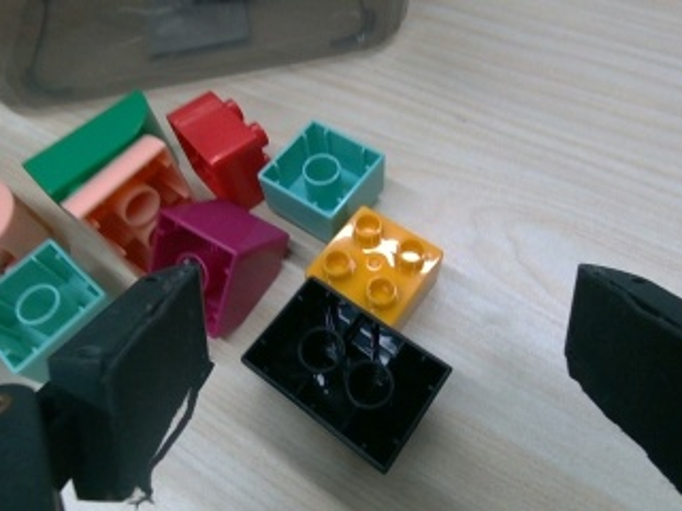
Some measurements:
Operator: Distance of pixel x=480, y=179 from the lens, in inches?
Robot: 7.1 in
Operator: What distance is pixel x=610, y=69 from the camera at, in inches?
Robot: 8.1 in
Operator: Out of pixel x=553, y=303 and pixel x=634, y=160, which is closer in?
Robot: pixel x=553, y=303
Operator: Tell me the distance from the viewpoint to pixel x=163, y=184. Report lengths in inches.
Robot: 6.0 in
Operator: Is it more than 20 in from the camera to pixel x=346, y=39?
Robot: no
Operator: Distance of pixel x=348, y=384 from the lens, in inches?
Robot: 4.9 in
